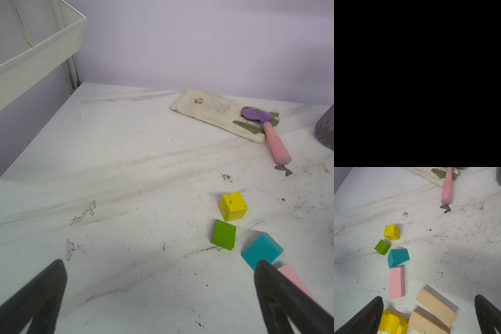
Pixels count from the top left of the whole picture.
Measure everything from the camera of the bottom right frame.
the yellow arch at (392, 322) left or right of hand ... left
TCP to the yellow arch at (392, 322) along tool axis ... 4.6 cm
